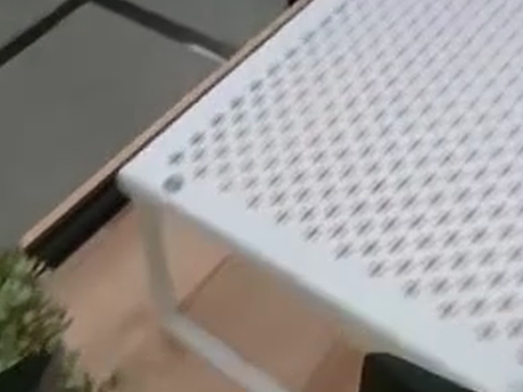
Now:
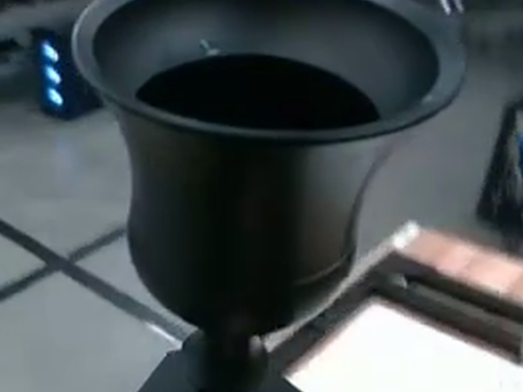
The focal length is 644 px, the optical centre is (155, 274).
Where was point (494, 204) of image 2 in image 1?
out of view
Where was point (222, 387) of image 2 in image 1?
on the gripper
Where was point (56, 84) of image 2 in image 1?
out of view
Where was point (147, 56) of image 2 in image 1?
out of view
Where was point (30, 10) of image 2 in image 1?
out of view
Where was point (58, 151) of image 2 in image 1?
out of view
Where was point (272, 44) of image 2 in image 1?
out of view
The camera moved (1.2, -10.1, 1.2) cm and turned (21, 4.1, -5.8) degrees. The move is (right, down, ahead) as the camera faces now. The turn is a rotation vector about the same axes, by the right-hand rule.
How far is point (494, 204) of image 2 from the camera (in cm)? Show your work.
In image 1: out of view, so can't triangulate
Depth by eye ≈ 231.1 cm
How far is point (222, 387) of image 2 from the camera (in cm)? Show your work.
In image 1: it moves with the camera, so can't triangulate
Depth by eye ≈ 9.0 cm
